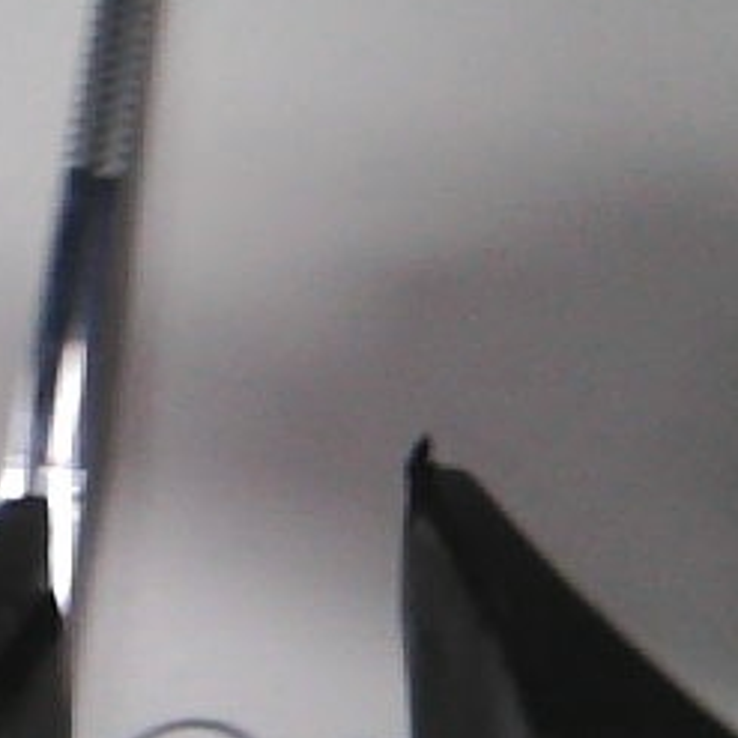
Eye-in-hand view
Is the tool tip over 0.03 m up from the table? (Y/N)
Y

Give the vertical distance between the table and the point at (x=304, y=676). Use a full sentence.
Relative to the table, the height of the point at (x=304, y=676) is 0.000 m.

